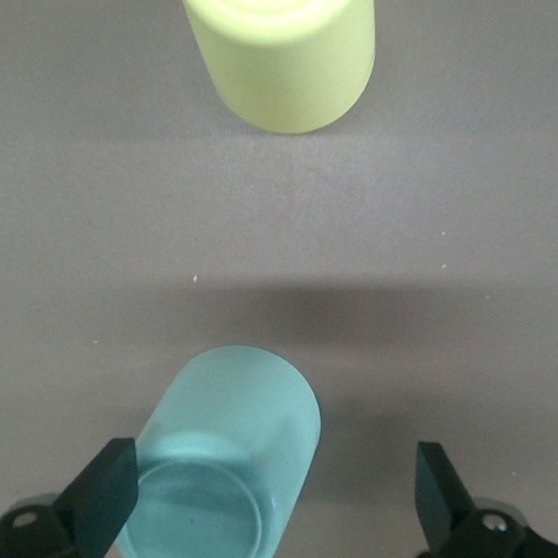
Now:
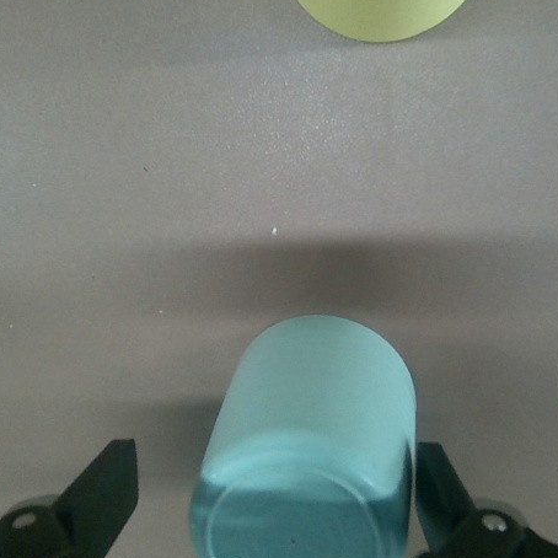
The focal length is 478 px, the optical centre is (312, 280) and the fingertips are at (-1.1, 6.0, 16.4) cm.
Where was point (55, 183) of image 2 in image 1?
[10, 229]
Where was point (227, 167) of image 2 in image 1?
[158, 224]
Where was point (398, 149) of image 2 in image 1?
[298, 217]
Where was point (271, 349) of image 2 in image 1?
[194, 371]
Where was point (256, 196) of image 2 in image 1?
[181, 248]
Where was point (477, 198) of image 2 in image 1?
[360, 259]
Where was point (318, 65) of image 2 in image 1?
[236, 148]
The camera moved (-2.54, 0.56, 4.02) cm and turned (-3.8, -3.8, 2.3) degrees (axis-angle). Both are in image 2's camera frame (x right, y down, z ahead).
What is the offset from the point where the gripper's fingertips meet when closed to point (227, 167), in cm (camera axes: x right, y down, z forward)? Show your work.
Same point in image 1: (158, 224)
Lens distortion: small
Without the rotation = (158, 224) rotated by (3.8, 3.8, -2.3) degrees = (188, 199)
Shift in x = 188 - 227 = -39 px
Pixels from centre = 188 - 312 = -124 px
Depth = (focal length * move right - pixels from centre * move ahead) / shift = (478 * (-2.54) - (-124) * 4.02) / (-39) = (-1214.12 - (-498.48)) / (-39) = -715.64 / (-39) = 18.3 cm
Right of the camera = (x - centre x) * depth / focal length = (227 - 312) * 18.3 / 478 = -3.3 cm
Down from the camera = (y - centre y) * depth / focal length = (167 - 280) * 18.3 / 478 = -4.3 cm
From the fingertips = (right, down, depth) - fingertips = (-3.3, -4.3, 18.3) - (-1.1, 6.0, 16.4) = (-2.2, -10.3, 1.9) cm
Between the fingers? no
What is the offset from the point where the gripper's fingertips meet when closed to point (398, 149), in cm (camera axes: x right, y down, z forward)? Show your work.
Same point in image 1: (298, 217)
Lens distortion: small
Without the rotation = (298, 217) rotated by (3.8, 3.8, -2.3) degrees = (327, 184)
Shift in x = 327 - 398 = -71 px
Pixels from centre = 327 - 312 = 15 px
Depth = (focal length * move right - pixels from centre * move ahead) / shift = (478 * (-2.54) - 15 * 4.02) / (-71) = (-1214.12 - 60.3) / (-71) = -1274.42 / (-71) = 17.9 cm
Right of the camera = (x - centre x) * depth / focal length = (398 - 312) * 17.9 / 478 = 3.2 cm
Down from the camera = (y - centre y) * depth / focal length = (149 - 280) * 17.9 / 478 = -4.9 cm
From the fingertips = (right, down, depth) - fingertips = (3.2, -4.9, 17.9) - (-1.1, 6.0, 16.4) = (4.3, -10.9, 1.5) cm
Between the fingers? no
